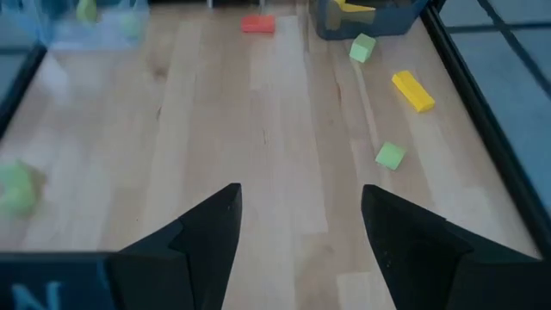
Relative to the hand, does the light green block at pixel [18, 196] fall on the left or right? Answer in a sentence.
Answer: To center on the light green block at pixel [18, 196], the arm must translate left.
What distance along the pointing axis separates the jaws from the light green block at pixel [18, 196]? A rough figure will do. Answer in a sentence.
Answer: Only counting the approach direction, the light green block at pixel [18, 196] is forward of the fingertip plane by 218 mm.
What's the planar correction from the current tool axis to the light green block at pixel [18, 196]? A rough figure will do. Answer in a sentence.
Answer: In the tool frame, pointing the fingers straight at the light green block at pixel [18, 196] calls for a shift of 341 mm left and 121 mm down.
